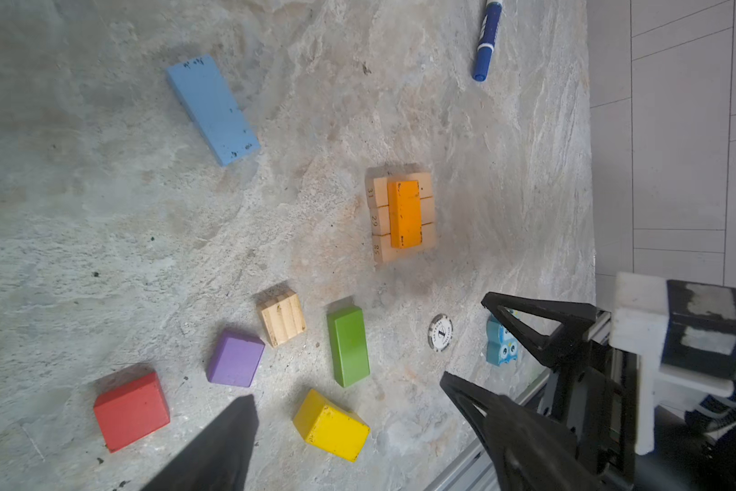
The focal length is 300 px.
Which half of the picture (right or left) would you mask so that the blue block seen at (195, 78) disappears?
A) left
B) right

A

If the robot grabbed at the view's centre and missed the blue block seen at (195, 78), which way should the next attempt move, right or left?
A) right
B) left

B

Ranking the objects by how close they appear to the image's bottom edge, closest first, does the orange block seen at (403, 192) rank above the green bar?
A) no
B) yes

A

